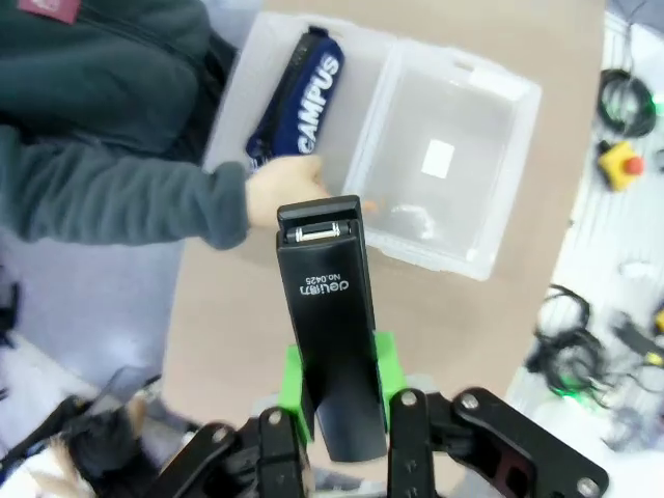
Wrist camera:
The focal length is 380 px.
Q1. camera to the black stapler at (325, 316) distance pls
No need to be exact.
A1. The black stapler at (325, 316) sits about 5 inches away.

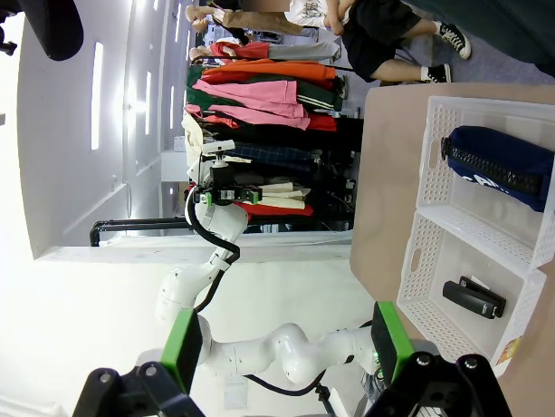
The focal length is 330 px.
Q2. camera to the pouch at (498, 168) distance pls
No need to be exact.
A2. The pouch at (498, 168) sits about 14 inches away.

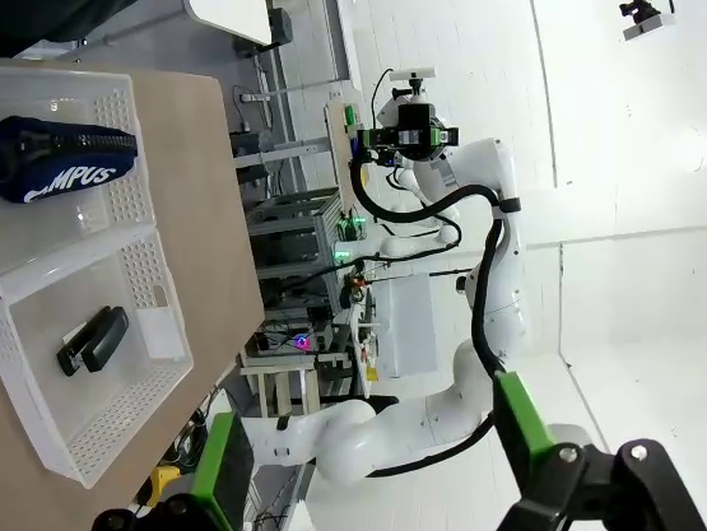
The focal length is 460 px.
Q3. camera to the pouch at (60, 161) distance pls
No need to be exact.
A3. The pouch at (60, 161) sits about 15 inches away.

